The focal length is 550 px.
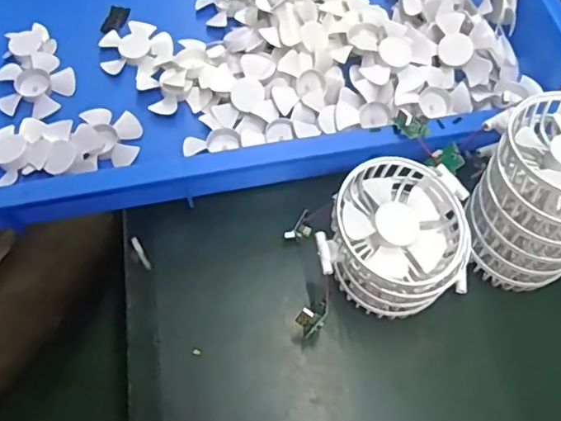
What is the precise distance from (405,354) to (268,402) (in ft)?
0.36

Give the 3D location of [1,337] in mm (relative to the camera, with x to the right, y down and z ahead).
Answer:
(-439, 195, 906)

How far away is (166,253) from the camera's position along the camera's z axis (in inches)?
18.21

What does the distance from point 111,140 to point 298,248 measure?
0.19 meters

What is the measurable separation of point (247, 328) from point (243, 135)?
162 millimetres

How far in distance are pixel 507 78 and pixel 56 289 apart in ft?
2.54

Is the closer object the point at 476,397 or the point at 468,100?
the point at 476,397

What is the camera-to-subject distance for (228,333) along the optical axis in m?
0.45

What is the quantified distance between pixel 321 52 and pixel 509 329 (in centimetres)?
28.5

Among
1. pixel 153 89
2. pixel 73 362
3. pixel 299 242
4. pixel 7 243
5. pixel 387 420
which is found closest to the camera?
pixel 387 420

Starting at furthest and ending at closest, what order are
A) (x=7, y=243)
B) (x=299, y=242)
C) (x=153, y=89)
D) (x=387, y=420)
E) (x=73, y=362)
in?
(x=73, y=362) > (x=7, y=243) > (x=153, y=89) > (x=299, y=242) > (x=387, y=420)

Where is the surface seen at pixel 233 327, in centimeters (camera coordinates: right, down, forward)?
(-3.6, 9.0, 44.8)

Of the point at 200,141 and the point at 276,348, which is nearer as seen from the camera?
the point at 276,348

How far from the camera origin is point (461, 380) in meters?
0.43

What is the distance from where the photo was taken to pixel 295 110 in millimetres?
489

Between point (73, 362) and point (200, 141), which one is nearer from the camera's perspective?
point (200, 141)

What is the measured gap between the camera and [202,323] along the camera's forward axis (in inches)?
17.59

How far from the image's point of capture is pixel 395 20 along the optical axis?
20.61 inches

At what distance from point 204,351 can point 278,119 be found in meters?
0.20

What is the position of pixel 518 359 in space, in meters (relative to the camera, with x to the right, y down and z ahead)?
(0.181, 0.112, 0.434)

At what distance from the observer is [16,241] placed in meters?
0.88

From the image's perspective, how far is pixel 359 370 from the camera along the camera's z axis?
0.43 metres

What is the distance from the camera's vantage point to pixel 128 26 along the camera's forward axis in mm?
543
